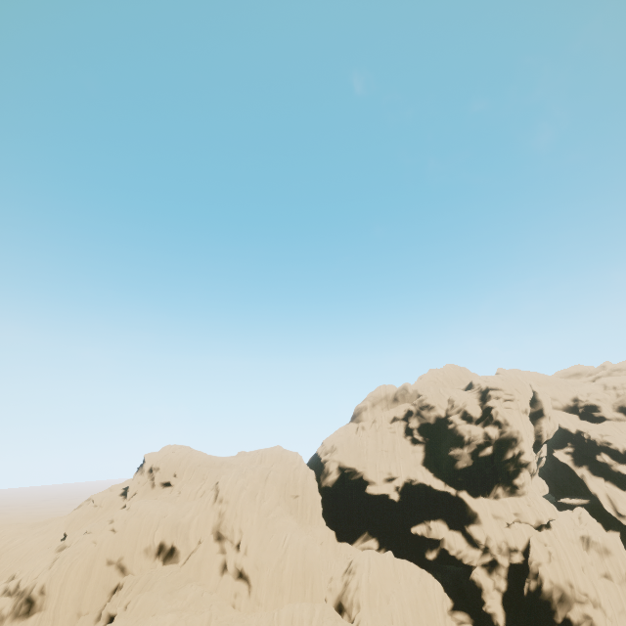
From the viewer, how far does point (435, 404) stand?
59.0 meters

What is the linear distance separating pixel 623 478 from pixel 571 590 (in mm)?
25090

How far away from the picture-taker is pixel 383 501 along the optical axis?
2018 inches

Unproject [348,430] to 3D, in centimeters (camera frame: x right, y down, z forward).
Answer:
(734, 2424, 6438)

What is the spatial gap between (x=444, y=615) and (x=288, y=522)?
2173 centimetres

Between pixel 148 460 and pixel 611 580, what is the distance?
2625 inches

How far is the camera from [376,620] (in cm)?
3247

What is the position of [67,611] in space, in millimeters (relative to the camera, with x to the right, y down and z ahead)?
(-24157, 29461, 30859)

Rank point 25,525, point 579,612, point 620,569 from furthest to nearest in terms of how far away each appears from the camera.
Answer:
point 25,525 → point 620,569 → point 579,612

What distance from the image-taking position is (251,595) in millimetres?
32719

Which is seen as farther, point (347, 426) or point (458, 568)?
point (347, 426)

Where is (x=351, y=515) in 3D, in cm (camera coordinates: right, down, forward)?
(651, 3421, 5275)

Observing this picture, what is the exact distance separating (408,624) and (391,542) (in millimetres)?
15154

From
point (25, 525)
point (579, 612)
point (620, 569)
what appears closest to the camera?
point (579, 612)

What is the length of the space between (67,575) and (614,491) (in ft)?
245

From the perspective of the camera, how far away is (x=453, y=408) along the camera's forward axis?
5656 cm

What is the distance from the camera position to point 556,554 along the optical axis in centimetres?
3791

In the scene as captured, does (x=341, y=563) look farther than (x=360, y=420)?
No

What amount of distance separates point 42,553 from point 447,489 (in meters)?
53.5

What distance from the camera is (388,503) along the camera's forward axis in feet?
167

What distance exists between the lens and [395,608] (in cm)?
3462

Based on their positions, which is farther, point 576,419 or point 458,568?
point 576,419

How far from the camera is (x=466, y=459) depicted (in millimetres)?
48500
